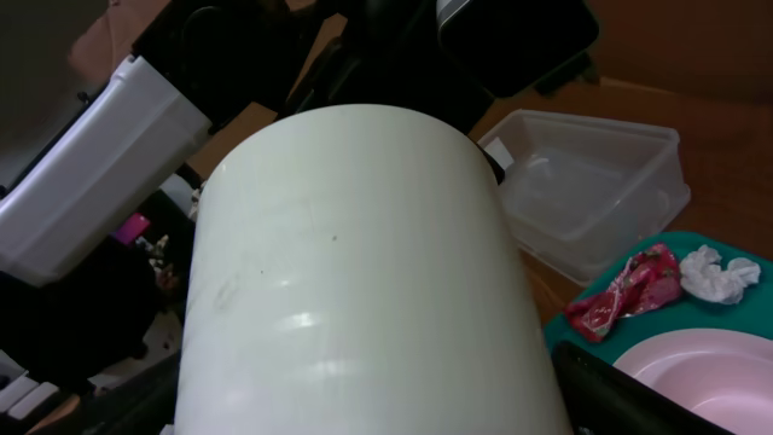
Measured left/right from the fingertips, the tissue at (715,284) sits 31.6 cm right.
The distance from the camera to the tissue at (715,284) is 37.0 cm.
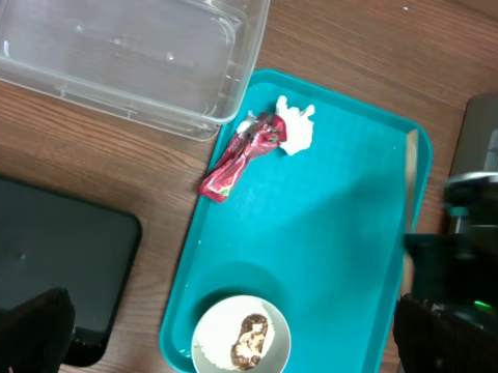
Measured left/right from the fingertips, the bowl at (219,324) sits 2.0 cm left.
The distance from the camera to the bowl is 42.8 cm.
